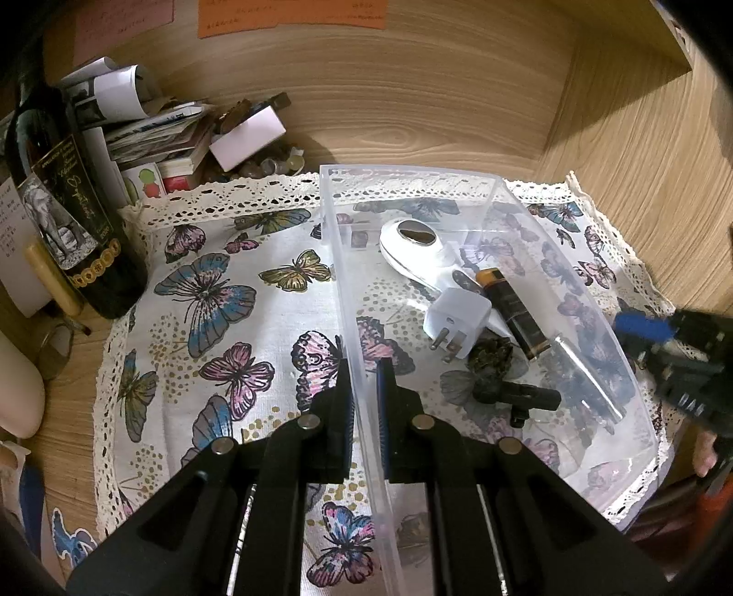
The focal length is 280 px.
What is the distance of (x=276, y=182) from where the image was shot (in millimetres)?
235

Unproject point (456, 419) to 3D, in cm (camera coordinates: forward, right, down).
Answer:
(15.9, 5.7, 7.7)

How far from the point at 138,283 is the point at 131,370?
0.087m

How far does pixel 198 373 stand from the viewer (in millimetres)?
157

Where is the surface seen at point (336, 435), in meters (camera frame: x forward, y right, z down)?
(0.075, -0.009, 0.040)

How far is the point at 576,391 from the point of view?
172 millimetres

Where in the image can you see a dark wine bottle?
(64,220)

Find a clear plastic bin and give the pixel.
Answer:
(348, 284)

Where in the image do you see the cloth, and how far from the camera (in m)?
(220,321), 0.185 m

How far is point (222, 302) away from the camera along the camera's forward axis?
0.194m

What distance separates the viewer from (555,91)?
0.941 ft

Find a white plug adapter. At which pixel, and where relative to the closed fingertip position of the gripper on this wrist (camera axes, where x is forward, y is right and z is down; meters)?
(458, 321), offset (0.036, 0.057, -0.020)

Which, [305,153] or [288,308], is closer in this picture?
[288,308]

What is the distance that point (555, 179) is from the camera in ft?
1.226

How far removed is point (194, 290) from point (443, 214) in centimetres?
23.3

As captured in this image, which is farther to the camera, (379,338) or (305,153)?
(305,153)

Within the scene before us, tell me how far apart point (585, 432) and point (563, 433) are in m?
0.025

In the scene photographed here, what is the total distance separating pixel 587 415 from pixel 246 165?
377mm

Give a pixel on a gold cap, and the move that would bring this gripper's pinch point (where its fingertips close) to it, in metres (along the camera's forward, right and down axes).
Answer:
(488, 277), offset (0.069, 0.092, -0.050)

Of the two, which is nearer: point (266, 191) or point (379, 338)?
point (379, 338)

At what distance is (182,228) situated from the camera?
0.715 ft

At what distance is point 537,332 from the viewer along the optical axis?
0.168 metres
